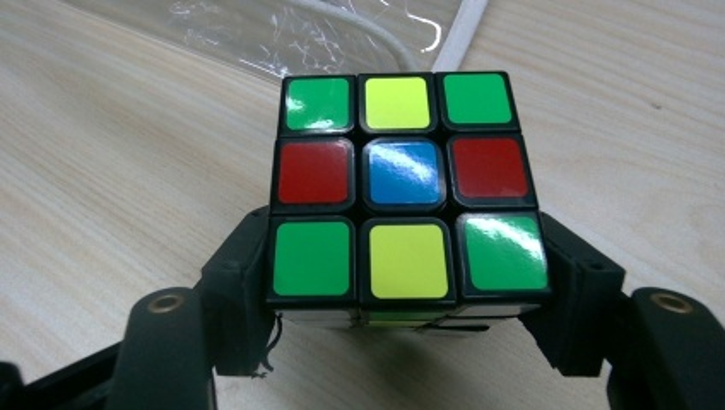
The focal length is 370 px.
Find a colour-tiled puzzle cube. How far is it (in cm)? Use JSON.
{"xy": [406, 243], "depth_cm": 6.5}
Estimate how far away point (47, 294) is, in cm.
12.8
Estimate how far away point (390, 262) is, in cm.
6.4
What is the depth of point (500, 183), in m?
0.07
